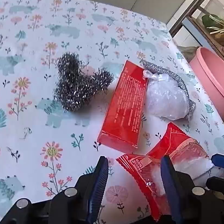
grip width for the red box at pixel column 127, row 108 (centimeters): 4
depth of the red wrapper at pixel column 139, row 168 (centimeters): 14
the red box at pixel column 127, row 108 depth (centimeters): 19
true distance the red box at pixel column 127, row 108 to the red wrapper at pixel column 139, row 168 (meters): 0.08
